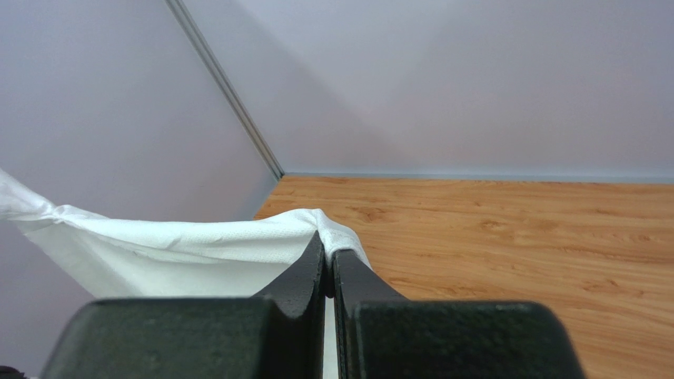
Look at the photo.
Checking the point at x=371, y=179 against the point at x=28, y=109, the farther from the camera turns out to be the point at x=371, y=179.
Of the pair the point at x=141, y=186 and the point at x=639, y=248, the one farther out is the point at x=141, y=186.
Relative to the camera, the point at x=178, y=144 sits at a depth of 95 cm.
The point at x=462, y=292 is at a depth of 69 cm.
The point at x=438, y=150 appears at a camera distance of 93 cm.
